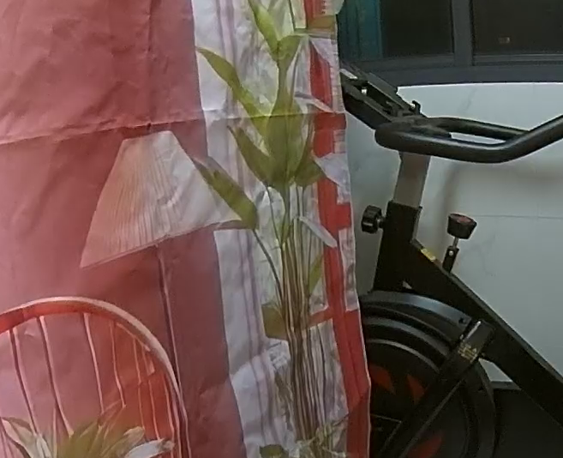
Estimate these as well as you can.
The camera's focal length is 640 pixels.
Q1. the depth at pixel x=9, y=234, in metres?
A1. Depth: 0.528 m.

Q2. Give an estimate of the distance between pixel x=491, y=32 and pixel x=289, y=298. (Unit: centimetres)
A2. My estimate is 91.1 cm.

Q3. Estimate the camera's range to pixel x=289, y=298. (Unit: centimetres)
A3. That's 95.6 cm.

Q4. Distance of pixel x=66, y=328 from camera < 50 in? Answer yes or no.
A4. yes

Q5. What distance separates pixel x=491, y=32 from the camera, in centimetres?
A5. The depth is 145.4 cm.

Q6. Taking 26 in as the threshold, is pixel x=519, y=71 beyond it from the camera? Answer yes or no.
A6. yes

